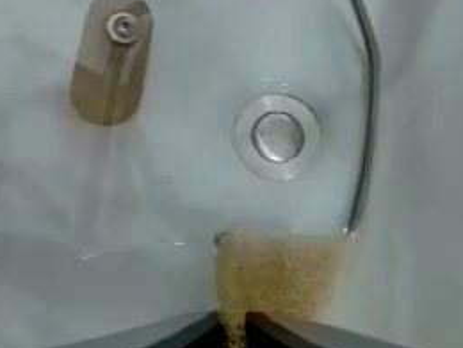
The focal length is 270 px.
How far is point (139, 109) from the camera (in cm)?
16.6
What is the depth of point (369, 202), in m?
0.162
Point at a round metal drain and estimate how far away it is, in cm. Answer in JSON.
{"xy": [282, 134], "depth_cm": 17.7}
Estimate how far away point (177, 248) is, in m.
0.158
